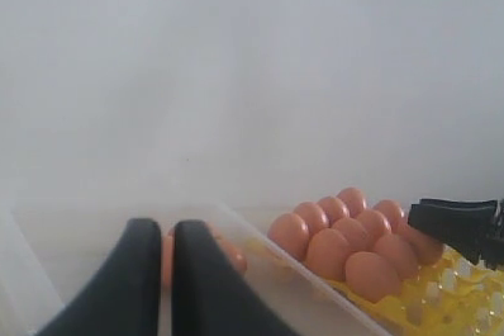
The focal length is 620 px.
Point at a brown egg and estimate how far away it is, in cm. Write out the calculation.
Location: (371, 275)
Opposite edges: (363, 297), (383, 257)
Size in pixels = √((383 − 363)² + (297 − 257)²) = 45 px
Physical size ≈ 4.3 cm
Distance from the camera = focal length × physical size / size in pixels = 620 × 4.3 / 45 = 59.2 cm
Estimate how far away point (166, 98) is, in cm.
69.0
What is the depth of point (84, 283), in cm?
57.3
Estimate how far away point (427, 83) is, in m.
0.80
